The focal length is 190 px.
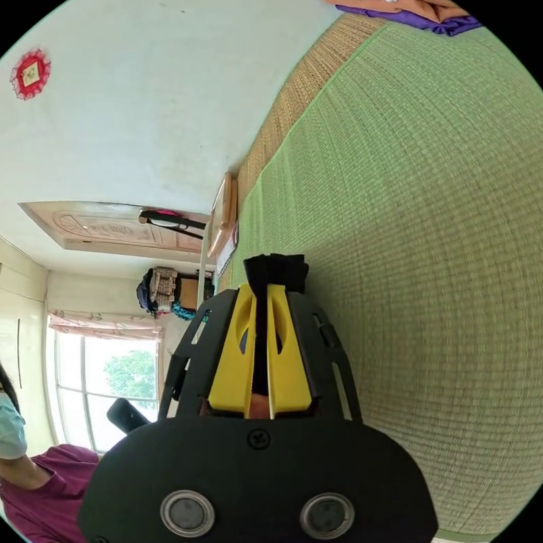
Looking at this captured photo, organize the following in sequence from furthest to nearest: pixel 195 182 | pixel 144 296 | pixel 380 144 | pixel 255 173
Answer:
pixel 144 296 → pixel 195 182 → pixel 255 173 → pixel 380 144

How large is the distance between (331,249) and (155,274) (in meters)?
2.62

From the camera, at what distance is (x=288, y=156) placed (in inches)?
19.83

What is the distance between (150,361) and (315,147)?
12.698 feet

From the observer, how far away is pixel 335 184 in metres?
0.33

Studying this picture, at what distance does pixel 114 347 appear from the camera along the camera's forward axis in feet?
8.68

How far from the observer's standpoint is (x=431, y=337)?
0.15m

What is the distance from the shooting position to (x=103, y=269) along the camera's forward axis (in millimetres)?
2411

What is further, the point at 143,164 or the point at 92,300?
the point at 92,300

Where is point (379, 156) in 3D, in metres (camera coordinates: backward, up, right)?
(-0.241, 0.177, 0.164)

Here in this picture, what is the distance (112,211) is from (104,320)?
94.78 inches

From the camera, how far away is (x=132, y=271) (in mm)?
2636

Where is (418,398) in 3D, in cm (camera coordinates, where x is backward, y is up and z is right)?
(-14.5, -13.1, 16.2)

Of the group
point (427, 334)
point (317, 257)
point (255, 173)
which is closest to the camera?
point (427, 334)

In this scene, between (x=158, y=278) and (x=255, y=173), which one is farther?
(x=158, y=278)

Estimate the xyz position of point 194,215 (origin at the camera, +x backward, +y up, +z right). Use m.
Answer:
(-1.451, 0.460, -0.612)

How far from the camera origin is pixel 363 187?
10.72 inches

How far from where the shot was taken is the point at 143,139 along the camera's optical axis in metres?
0.72

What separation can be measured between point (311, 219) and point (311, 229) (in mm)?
22

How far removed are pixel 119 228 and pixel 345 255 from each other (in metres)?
2.13

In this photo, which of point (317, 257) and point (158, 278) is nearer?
point (317, 257)

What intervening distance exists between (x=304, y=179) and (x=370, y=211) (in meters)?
0.22

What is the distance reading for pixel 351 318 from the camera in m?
0.27
